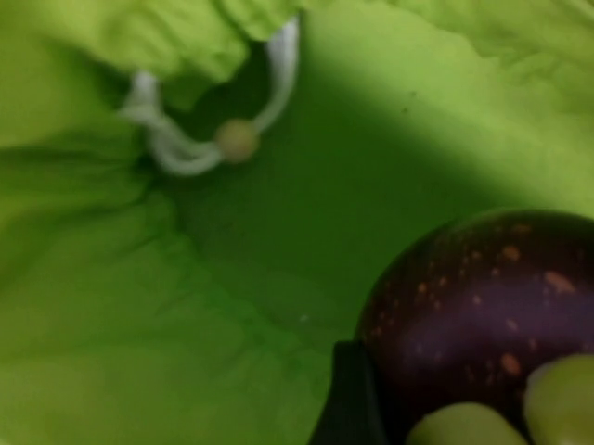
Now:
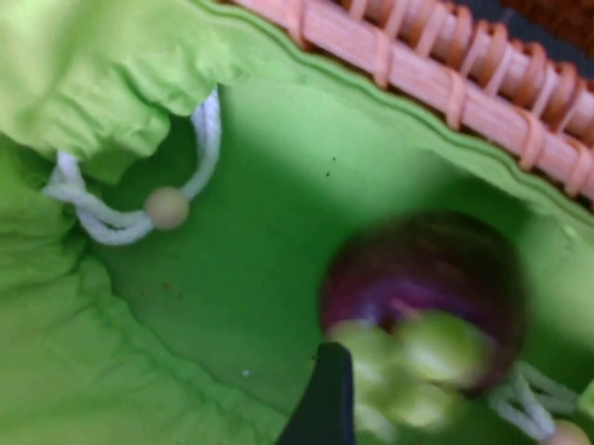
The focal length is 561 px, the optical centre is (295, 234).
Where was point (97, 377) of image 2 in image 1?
[160, 309]
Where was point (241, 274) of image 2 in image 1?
[306, 216]
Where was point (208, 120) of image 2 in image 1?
[285, 48]
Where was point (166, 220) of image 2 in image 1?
[236, 153]
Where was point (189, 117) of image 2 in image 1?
[266, 43]
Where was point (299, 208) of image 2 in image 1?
[371, 147]
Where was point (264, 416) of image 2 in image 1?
[320, 362]
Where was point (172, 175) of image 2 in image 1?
[242, 108]
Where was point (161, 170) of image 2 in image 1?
[231, 102]
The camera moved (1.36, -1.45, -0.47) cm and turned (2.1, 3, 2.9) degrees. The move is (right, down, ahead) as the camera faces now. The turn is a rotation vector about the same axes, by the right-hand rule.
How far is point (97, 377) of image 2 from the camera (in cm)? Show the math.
Same point in image 1: (160, 309)
Lens distortion: small
Corrected for the turn = (160, 309) rotated by (-2.1, -3, -2.9) degrees = (132, 339)
Disparity in y = 339 - 377 = -38 px
Pixels from centre = 339 - 234 = 105 px
Depth = (focal length × move down - pixels from centre × move ahead) / disparity = (561 × (-1.45) - 105 × (-0.47)) / (-38) = (-813.45 - (-49.35)) / (-38) = -764.1 / (-38) = 20.1 cm
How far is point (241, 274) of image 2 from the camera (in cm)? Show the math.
Same point in image 1: (306, 216)
Lens distortion: small
Corrected for the turn = (306, 216) rotated by (-2.1, -3, -2.9) degrees = (276, 237)
Disparity in y = 237 - 274 = -37 px
Pixels from centre = 237 - 234 = 3 px
Depth = (focal length × move down - pixels from centre × move ahead) / disparity = (561 × (-1.45) - 3 × (-0.47)) / (-37) = (-813.45 - (-1.41)) / (-37) = -812.04 / (-37) = 21.9 cm
